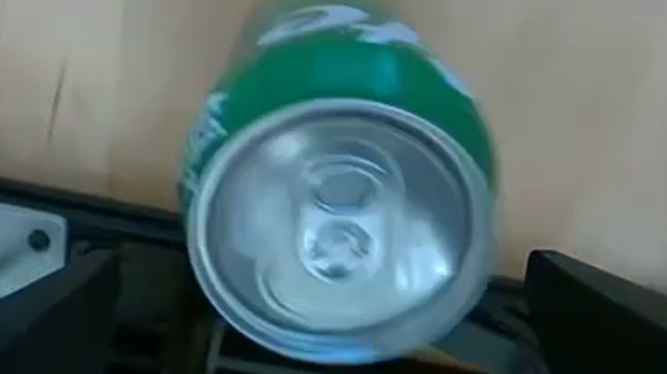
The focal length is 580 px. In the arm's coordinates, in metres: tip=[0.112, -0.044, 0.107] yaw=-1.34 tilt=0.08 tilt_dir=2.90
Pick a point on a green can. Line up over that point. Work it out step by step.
Green can: at (338, 240)
Spot straight below the gripper: (315, 262)
Offset right in the picture: about 0.004 m
Offset up in the picture: about 0.005 m
Picture right, in the arm's axes = (cos(yaw), sin(yaw)) = (cos(-1.34), sin(-1.34)) = (0.229, -0.973)
Picture up, in the arm's axes = (-sin(yaw), cos(yaw)) = (0.973, 0.229)
Move = offset right * picture right + offset up * picture up = 0.004 * (0.229, -0.973) + 0.005 * (0.973, 0.229) = (0.006, -0.003) m
New position = tip + move = (0.112, -0.044) + (0.006, -0.003) = (0.118, -0.047) m
Distance to move = sqrt(0.006^2 + (-0.003)^2) = 0.007 m
Already lined up (within 0.02 m)? 0.007 < 0.02, so yes
